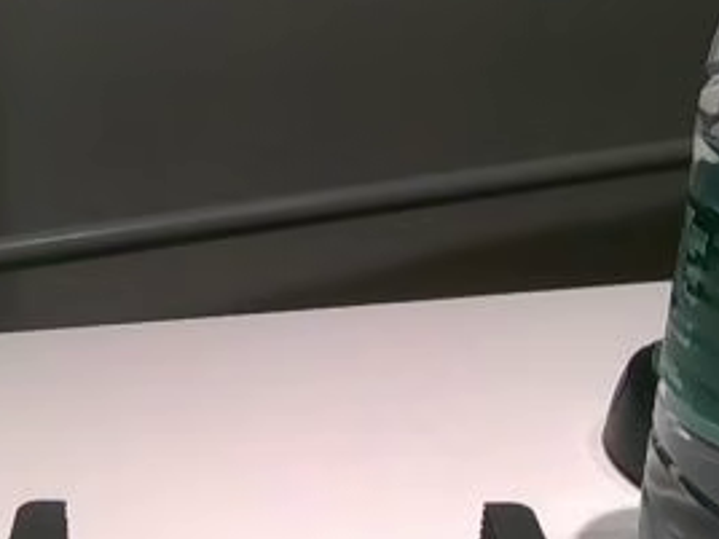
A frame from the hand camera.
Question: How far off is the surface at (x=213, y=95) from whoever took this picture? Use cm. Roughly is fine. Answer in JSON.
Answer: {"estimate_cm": 90}

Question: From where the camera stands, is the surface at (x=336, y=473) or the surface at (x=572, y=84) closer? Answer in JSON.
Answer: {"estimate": "surface at (x=336, y=473)"}

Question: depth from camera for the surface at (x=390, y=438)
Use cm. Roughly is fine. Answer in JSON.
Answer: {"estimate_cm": 39}

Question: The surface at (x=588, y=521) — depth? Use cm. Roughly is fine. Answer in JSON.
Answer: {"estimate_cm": 35}

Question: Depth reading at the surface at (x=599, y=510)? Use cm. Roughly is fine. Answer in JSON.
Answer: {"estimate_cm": 35}

